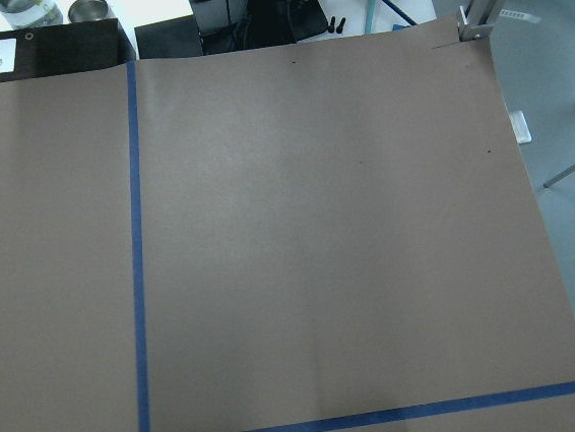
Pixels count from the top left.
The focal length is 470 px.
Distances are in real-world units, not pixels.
Prompt: How distant is the spot at (330, 393) from the spot at (167, 319)?
Response: Roughly 16.5cm

Prompt: Give a pixel on a black box, and its distance along the optical axis in cm.
Response: (72, 49), 58.8cm

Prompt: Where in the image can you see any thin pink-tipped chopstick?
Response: Thin pink-tipped chopstick not visible

Prompt: how far away is the spot at (256, 196) from the camera in this shot
Response: Roughly 47.7cm

